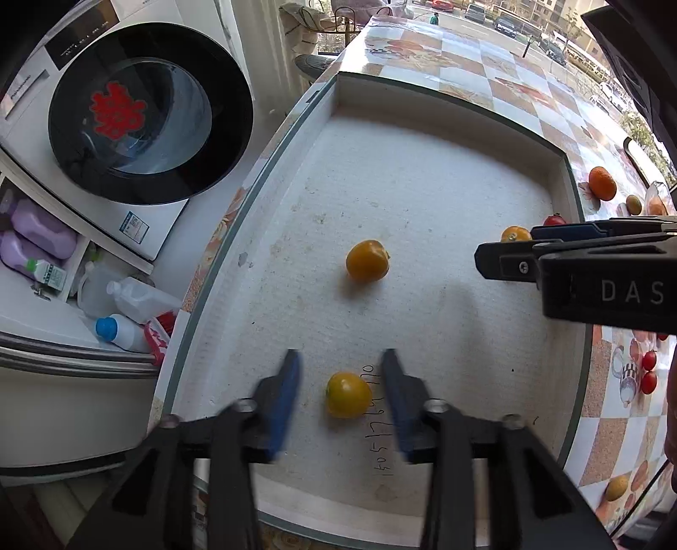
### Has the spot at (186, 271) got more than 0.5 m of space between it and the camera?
yes

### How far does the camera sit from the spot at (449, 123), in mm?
174

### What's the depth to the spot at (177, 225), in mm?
806

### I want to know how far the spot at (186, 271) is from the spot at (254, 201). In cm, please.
78.4

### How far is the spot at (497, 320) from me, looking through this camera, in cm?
13.4

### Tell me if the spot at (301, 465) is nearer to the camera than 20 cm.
yes

